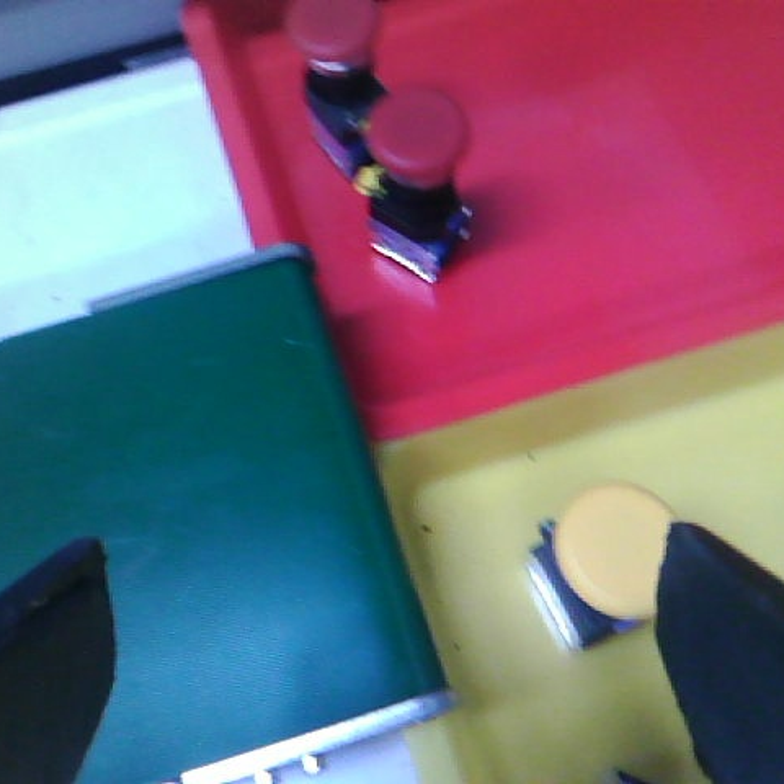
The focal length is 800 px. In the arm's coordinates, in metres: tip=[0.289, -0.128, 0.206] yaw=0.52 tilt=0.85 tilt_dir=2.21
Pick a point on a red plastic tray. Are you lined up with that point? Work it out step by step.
Red plastic tray: pixel (683, 178)
Where the gripper would land if lowered straight down: (457, 693)
Offset right in the picture ≈ 0.118 m
Offset up in the picture ≈ 0.224 m
Picture right, in the arm's axes = (cos(yaw), sin(yaw)) = (cos(0.52), sin(0.52)) = (0.868, 0.497)
Picture up, in the arm's axes = (-sin(yaw), cos(yaw)) = (-0.497, 0.868)
Move = offset right * picture right + offset up * picture up = 0.118 * (0.868, 0.497) + 0.224 * (-0.497, 0.868) = (-0.009, 0.253) m
Goal = tip + move = (0.289, -0.128) + (-0.009, 0.253) = (0.280, 0.125) m
Distance to move = sqrt((-0.009)^2 + 0.253^2) = 0.253 m
Lined up (within 0.02 m)? 0.253 >= 0.02, so no
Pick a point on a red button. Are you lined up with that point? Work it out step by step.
Red button: pixel (418, 126)
Where the gripper would land if lowered straight down: (457, 693)
Offset right in the picture ≈ 0.002 m
Offset up in the picture ≈ 0.194 m
Picture right, in the arm's axes = (cos(yaw), sin(yaw)) = (cos(0.52), sin(0.52)) = (0.868, 0.497)
Picture up, in the arm's axes = (-sin(yaw), cos(yaw)) = (-0.497, 0.868)
Move = offset right * picture right + offset up * picture up = 0.002 * (0.868, 0.497) + 0.194 * (-0.497, 0.868) = (-0.095, 0.169) m
Goal = tip + move = (0.289, -0.128) + (-0.095, 0.169) = (0.194, 0.041) m
Distance to move = sqrt((-0.095)^2 + 0.169^2) = 0.194 m
Lined up (within 0.02 m)? 0.194 >= 0.02, so no
